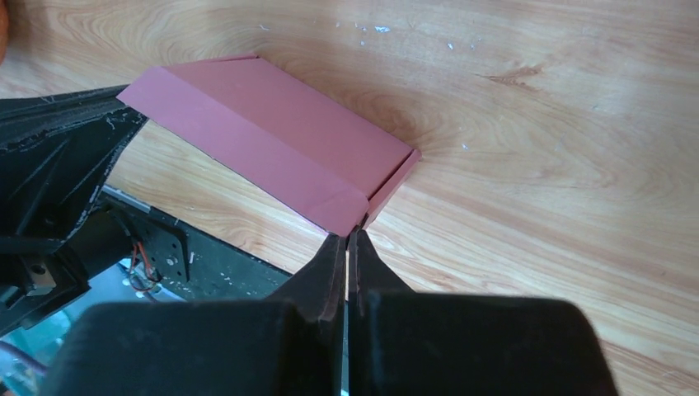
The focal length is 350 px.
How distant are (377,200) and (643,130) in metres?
0.126

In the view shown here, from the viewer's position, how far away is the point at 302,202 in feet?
0.460

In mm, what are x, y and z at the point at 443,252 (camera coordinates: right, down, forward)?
(65, 37, 237)

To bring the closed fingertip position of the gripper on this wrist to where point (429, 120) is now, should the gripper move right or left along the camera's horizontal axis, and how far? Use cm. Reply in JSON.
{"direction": "right", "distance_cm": 5.4}

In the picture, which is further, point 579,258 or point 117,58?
point 117,58

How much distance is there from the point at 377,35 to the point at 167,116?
0.116 meters

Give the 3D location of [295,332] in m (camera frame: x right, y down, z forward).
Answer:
(-0.005, 0.015, 0.038)

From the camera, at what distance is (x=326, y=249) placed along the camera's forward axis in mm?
117

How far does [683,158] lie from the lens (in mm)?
157

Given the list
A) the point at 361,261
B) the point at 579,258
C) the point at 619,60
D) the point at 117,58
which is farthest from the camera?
the point at 117,58

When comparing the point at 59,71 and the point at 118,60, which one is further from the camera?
the point at 59,71

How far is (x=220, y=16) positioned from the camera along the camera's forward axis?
232mm

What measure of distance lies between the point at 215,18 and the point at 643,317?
0.317 m

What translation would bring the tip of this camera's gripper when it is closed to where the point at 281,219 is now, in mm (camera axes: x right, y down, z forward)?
(-47, 2, 144)

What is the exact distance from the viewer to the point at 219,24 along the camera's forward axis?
9.27 inches

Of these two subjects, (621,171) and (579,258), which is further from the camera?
(579,258)

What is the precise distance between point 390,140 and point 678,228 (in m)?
0.148

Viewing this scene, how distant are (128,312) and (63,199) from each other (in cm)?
18.1

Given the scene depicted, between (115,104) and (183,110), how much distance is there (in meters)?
0.034

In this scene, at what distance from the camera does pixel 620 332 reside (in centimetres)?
20.6

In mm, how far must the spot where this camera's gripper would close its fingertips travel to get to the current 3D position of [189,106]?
87

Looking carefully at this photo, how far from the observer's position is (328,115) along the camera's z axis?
0.650ft

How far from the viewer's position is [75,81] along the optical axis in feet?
1.104

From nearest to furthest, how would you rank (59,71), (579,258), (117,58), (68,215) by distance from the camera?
1. (68,215)
2. (579,258)
3. (117,58)
4. (59,71)

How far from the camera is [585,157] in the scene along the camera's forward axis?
0.572ft

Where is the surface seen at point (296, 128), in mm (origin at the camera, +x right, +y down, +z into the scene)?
(-24, -33, 171)

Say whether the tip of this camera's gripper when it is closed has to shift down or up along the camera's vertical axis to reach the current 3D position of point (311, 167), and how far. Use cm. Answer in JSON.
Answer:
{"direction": "up", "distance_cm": 3.0}
